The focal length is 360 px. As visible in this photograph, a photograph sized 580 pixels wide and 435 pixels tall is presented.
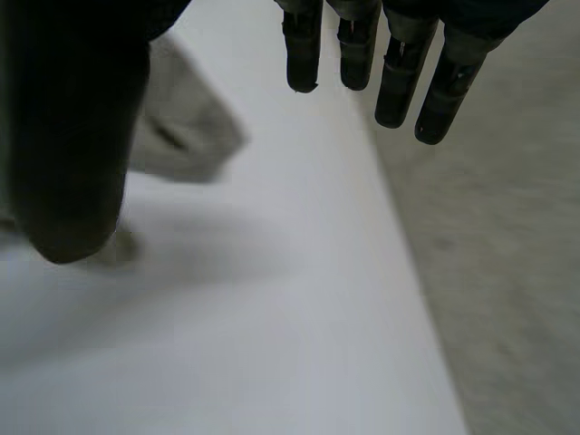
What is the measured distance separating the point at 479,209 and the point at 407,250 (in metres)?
0.151

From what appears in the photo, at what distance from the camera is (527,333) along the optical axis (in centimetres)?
58.3

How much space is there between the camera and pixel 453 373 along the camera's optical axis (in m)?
0.653

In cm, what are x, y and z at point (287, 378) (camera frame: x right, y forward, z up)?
(0.1, 40.4, -18.6)

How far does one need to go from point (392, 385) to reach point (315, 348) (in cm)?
17.6

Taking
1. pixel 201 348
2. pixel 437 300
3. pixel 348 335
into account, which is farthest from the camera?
pixel 437 300

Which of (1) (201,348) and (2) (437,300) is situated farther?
(2) (437,300)

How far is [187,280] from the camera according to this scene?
35.9cm

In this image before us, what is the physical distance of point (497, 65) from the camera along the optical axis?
24.74 inches

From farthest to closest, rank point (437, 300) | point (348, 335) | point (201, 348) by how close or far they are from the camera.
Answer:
point (437, 300) → point (348, 335) → point (201, 348)

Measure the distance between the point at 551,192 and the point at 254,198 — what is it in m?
0.484

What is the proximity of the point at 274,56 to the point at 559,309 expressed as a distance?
0.605 metres

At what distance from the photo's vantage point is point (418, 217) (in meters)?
0.708

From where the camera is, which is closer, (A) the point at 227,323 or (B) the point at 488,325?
(A) the point at 227,323

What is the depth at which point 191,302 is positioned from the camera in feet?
1.165

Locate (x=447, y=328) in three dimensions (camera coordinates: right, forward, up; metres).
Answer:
(0.300, 0.665, -0.214)

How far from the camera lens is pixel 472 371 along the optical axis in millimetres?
634

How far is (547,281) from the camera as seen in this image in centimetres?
56.9

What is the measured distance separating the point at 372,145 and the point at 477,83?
224 millimetres

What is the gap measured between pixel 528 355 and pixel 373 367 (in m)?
0.280

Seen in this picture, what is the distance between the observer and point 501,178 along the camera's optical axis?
61.7 cm

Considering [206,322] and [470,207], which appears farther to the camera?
[470,207]

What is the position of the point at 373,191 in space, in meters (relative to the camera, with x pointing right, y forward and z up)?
(0.168, 0.689, 0.044)
